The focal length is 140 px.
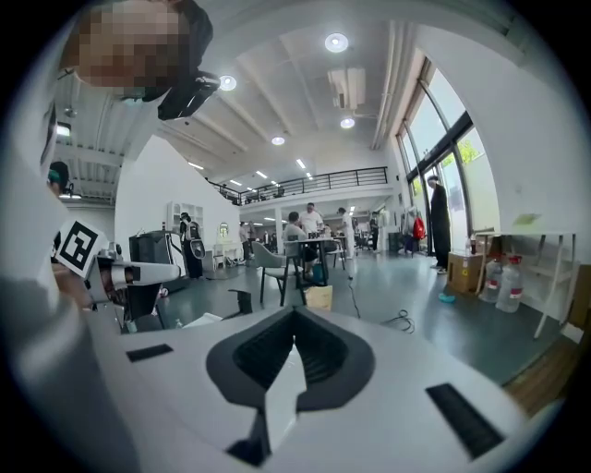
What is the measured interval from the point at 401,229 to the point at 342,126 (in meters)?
4.47

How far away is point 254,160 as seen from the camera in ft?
23.44

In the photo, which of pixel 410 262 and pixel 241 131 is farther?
pixel 241 131

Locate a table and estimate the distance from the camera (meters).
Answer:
(309, 242), 2.116 meters

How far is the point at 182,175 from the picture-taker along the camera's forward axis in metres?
3.11

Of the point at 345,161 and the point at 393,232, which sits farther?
the point at 345,161

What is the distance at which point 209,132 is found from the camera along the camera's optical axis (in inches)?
206.92

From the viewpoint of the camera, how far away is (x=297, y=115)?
505.2 cm

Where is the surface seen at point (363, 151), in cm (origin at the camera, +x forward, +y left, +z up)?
(575.2, -314.3, 412.6)

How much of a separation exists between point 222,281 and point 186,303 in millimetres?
1075

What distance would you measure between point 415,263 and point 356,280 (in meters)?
1.89

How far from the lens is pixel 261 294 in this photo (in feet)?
5.51

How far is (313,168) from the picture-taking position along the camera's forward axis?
7557 millimetres

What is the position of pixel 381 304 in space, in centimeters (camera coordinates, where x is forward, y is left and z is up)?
(136.5, -95.5, -76.4)

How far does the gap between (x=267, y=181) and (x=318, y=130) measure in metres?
4.46

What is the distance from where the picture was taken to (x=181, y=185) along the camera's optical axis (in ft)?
10.14

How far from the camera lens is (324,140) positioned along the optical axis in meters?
6.11

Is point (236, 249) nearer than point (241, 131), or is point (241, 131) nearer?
point (236, 249)
